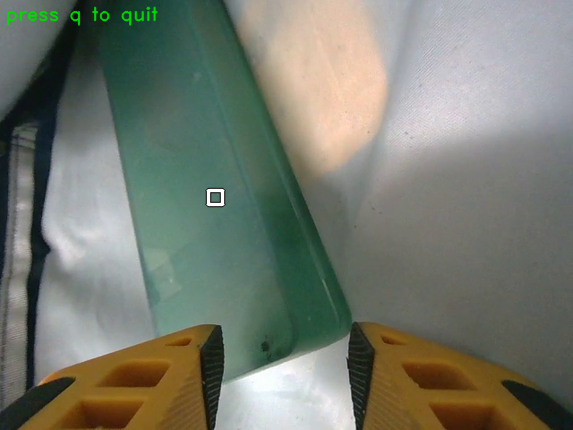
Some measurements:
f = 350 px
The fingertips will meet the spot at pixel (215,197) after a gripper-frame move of 24 millimeters to the left, 25 millimeters up and 37 millimeters forward.
